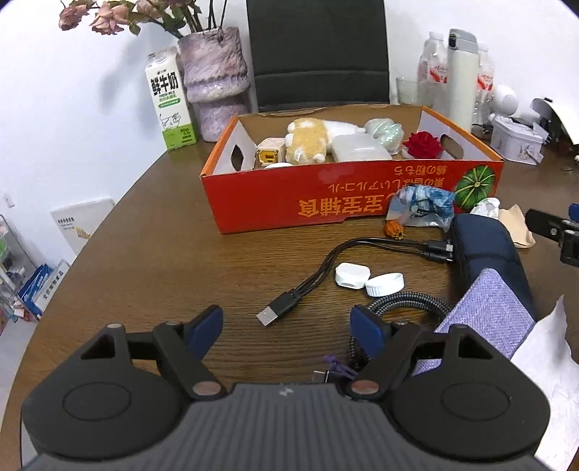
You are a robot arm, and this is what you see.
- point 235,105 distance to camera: 475mm
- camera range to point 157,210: 343mm
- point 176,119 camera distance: 492mm
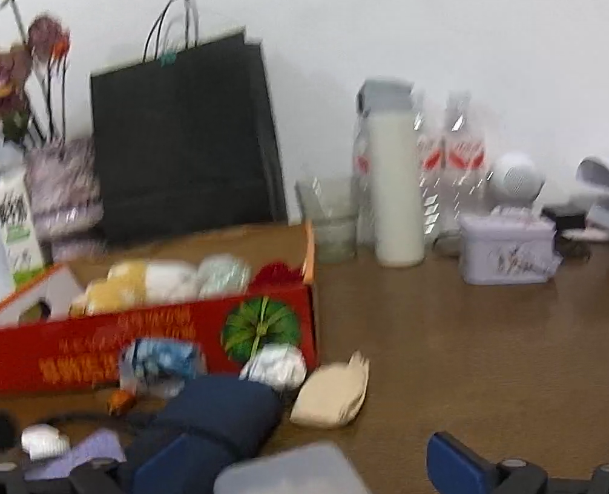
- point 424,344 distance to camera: 340mm
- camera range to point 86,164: 608mm
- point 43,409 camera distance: 308mm
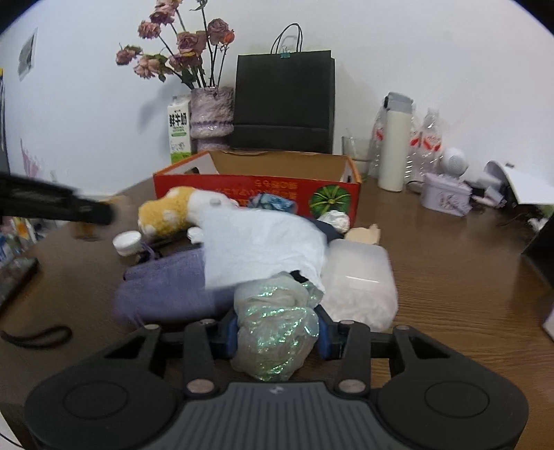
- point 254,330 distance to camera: 108mm
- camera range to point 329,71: 465mm
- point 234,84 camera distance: 628mm
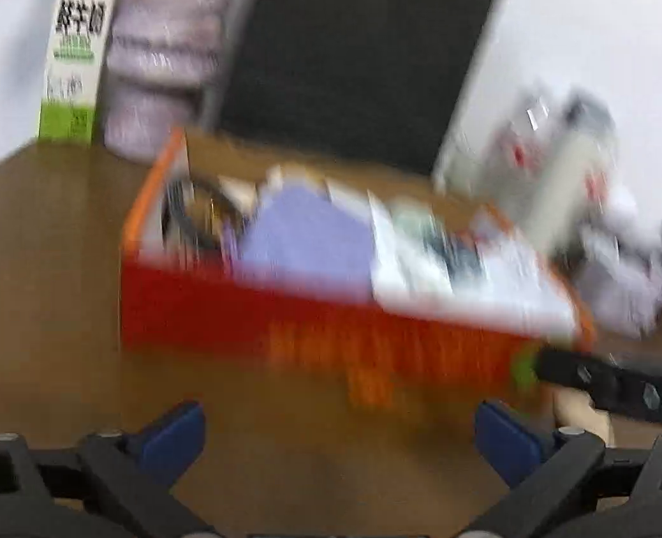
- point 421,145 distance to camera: 506mm
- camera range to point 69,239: 333mm
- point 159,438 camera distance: 109mm
